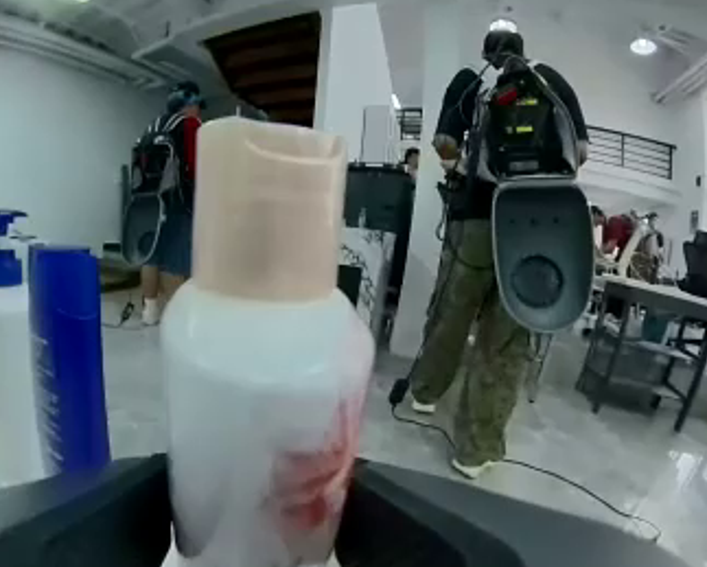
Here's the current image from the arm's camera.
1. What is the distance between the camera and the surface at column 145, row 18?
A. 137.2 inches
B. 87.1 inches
B. 87.1 inches
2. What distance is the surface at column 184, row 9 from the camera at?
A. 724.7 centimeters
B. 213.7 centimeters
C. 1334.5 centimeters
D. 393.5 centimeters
B. 213.7 centimeters
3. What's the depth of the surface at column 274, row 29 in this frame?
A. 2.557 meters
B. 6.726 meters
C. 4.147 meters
A. 2.557 meters
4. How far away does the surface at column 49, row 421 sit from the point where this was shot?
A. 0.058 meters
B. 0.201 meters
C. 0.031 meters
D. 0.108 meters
D. 0.108 meters
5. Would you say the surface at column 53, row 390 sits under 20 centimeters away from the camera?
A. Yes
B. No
A. Yes
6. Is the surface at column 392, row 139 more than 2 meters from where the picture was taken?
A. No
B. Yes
B. Yes
